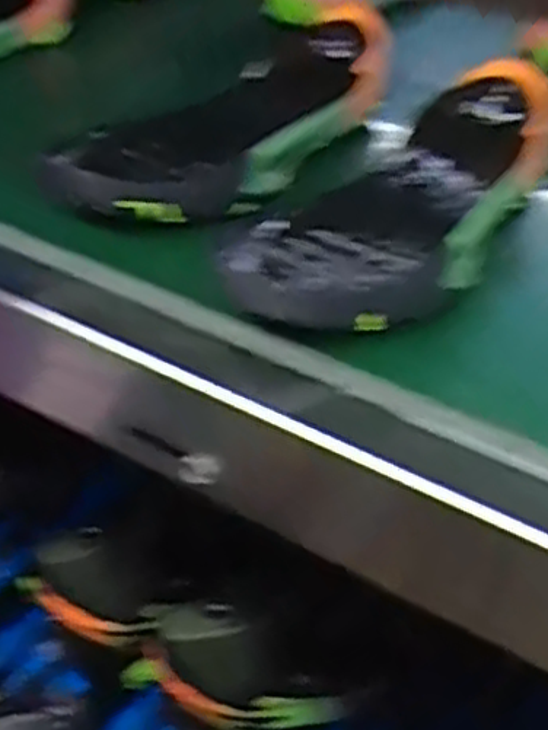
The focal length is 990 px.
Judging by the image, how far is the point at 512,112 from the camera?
0.64 m

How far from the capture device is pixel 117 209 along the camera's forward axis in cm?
57.5

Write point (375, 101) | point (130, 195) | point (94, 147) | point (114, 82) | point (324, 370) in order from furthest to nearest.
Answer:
point (114, 82) → point (375, 101) → point (94, 147) → point (130, 195) → point (324, 370)

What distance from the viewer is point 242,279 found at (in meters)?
0.52

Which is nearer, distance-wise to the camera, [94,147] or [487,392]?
[487,392]

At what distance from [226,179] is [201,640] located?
32.0 cm

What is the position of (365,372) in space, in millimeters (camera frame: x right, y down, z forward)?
(47, 4, 506)

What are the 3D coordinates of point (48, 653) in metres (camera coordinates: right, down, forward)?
(-0.194, 0.249, 0.841)

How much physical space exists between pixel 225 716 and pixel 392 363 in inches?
13.78

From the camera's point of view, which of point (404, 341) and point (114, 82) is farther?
point (114, 82)

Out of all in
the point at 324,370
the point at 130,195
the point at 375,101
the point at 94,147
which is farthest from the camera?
the point at 375,101

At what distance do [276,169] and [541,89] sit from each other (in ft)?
0.56

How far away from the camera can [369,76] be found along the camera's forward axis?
0.69 metres

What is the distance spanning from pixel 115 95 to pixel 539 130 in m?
0.48

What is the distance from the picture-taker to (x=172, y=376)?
1.657ft

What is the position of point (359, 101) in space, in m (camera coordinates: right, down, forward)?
(0.059, -0.179, 0.688)

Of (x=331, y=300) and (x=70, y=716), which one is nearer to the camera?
(x=331, y=300)

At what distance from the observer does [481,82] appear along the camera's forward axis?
25.25 inches

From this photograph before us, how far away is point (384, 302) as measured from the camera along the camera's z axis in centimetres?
52.0

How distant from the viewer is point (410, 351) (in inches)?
20.30

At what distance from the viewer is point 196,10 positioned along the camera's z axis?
0.98 meters

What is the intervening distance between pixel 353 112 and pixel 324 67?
56 millimetres

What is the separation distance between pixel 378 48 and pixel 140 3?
322 millimetres
